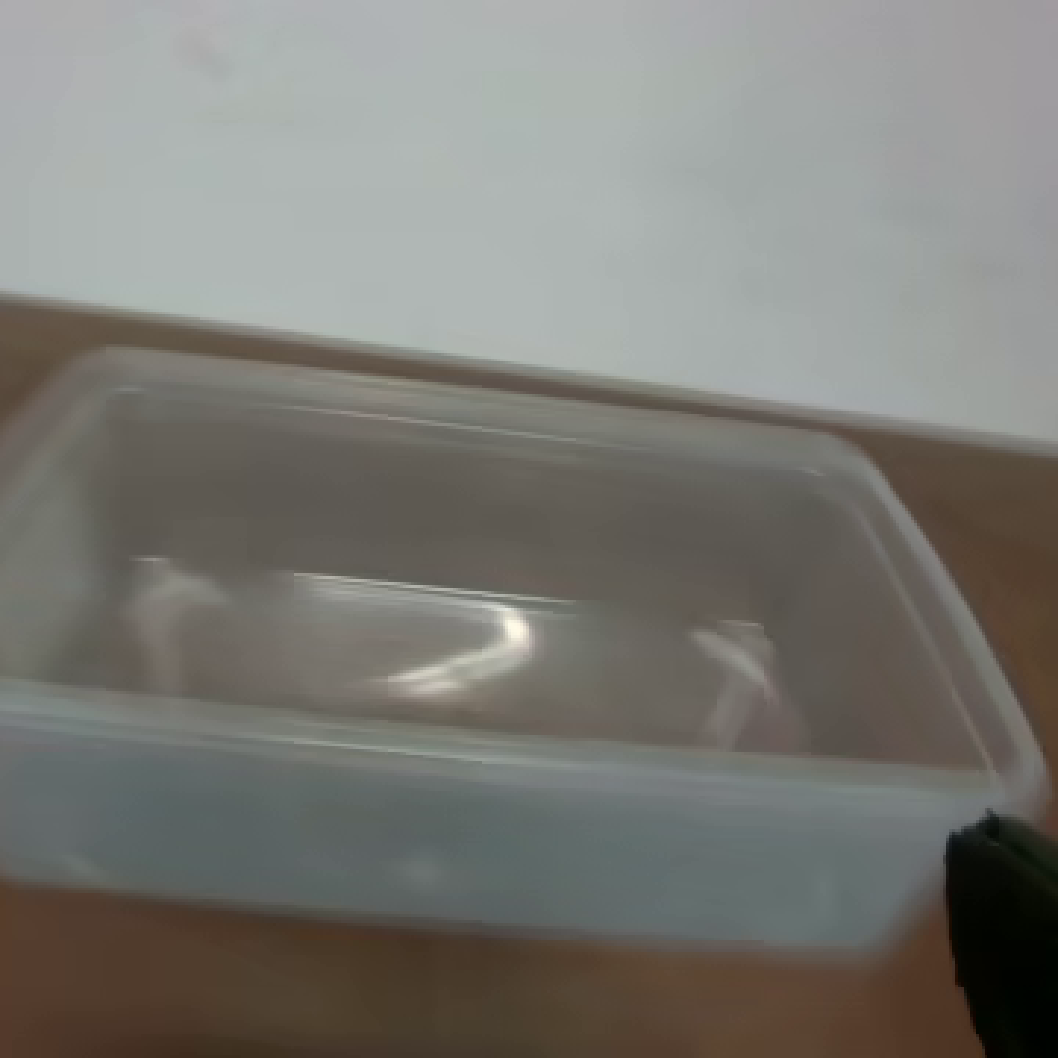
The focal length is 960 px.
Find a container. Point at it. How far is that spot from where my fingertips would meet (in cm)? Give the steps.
Where the fingertips would meet: at (477, 868), depth ≈ 9.5 cm
Container: at (342, 645), depth ≈ 40.9 cm
Ahead = object depth - fingertip depth = 40.9 - 9.5 = 31.4 cm
Right of the fingertips ≈ -6.1 cm
Down from the fingertips ≈ 1.5 cm
Straight-line distance = √(ahead² + right² + down²) = √(31.4² + (-6.1)² + 1.5²) = 32.0 cm
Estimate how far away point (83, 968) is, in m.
0.284
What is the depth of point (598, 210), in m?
0.570
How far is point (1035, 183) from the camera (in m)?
0.553
